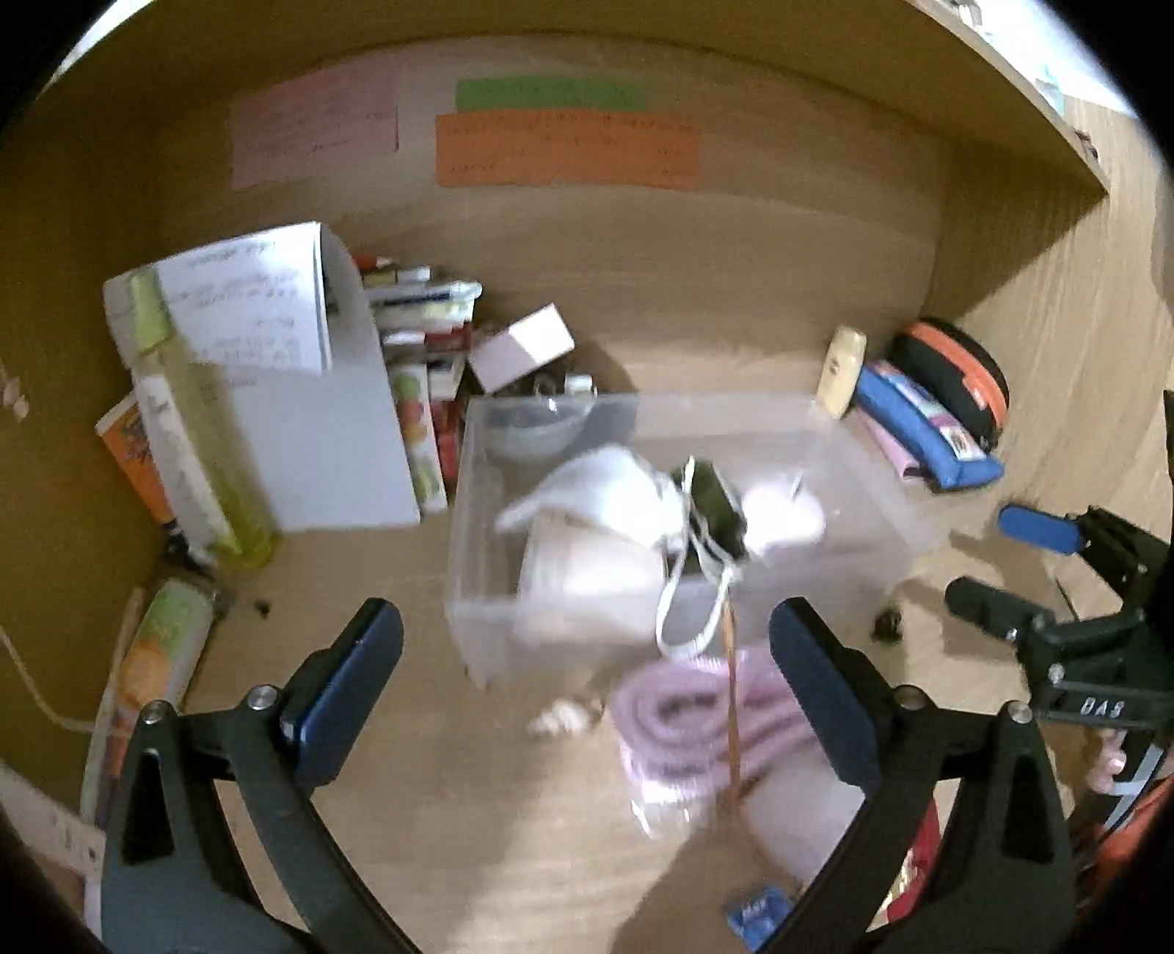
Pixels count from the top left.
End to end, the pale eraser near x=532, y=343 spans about 7.2 centimetres.
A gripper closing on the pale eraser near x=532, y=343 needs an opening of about 3.5 centimetres.
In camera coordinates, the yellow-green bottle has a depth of 21.8 centimetres.
